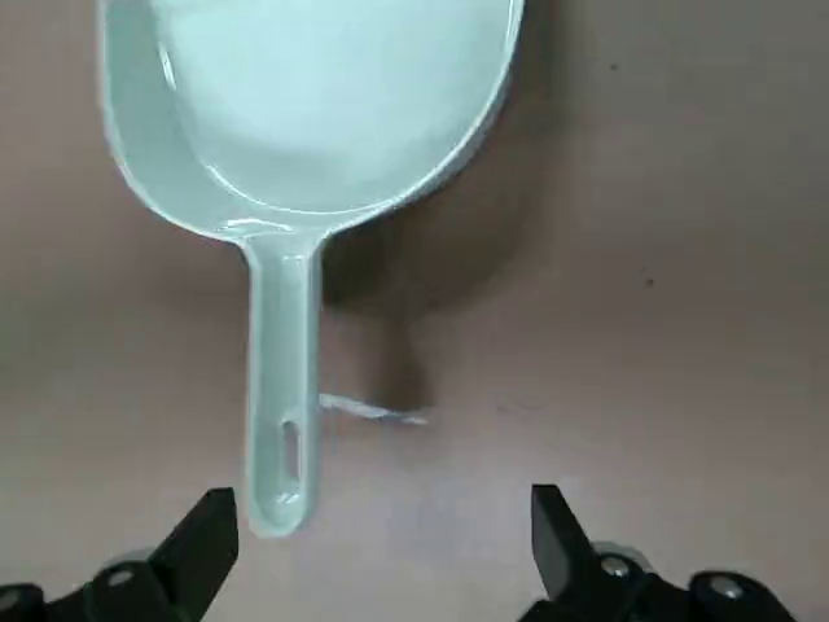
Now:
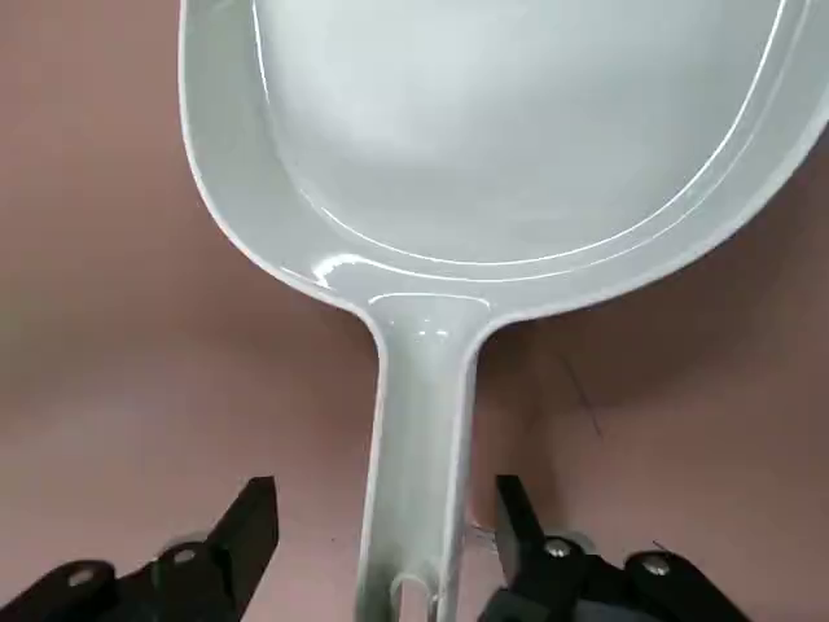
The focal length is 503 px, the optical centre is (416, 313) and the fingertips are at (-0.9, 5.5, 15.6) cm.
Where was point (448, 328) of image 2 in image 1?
[304, 246]
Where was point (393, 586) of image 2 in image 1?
[279, 432]
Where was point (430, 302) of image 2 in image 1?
[296, 236]
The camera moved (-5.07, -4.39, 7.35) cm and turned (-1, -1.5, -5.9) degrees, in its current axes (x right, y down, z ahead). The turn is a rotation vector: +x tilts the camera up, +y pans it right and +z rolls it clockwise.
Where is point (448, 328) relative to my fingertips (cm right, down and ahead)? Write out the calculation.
Same point in image 1: (304, 246)
Lens distortion: small
With the camera's turn undone = (304, 246) rotated by (1, 1.5, 5.9) degrees = (325, 227)
Shift in x = 325 − 448 = -123 px
Pixels from centre = 325 − 416 = -91 px
Depth = (focal length × move right − pixels from centre × move ahead) / shift = (503 × (-5.07) − (-91) × 7.35) / (-123) = (-2550.21 − (-668.85)) / (-123) = -1881.36 / (-123) = 15.3 cm
Right of the camera = (x − centre x) × depth / focal length = (448 − 416) × 15.3 / 503 = 1.0 cm
Down from the camera = (y − centre y) × depth / focal length = (328 − 313) × 15.3 / 503 = 0.5 cm
Offset = (right, down, depth) − fingertips = (1.0, 0.5, 15.3) − (-0.9, 5.5, 15.6) = (1.9, -5.0, -0.3) cm
Between the fingers? no
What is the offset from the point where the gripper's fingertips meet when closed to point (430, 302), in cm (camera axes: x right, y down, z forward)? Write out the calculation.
Same point in image 1: (296, 236)
Lens distortion: small
With the camera's turn undone = (296, 236) rotated by (1, 1.5, 5.9) degrees = (318, 216)
Shift in x = 318 − 430 = -112 px
Pixels from centre = 318 − 416 = -98 px
Depth = (focal length × move right − pixels from centre × move ahead) / shift = (503 × (-5.07) − (-98) × 7.35) / (-112) = (-2550.21 − (-720.3)) / (-112) = -1829.91 / (-112) = 16.3 cm
Right of the camera = (x − centre x) × depth / focal length = (430 − 416) × 16.3 / 503 = 0.5 cm
Down from the camera = (y − centre y) × depth / focal length = (302 − 313) × 16.3 / 503 = -0.4 cm
Offset = (right, down, depth) − fingertips = (0.5, -0.4, 16.3) − (-0.9, 5.5, 15.6) = (1.4, -5.9, 0.7) cm
Between the fingers? no
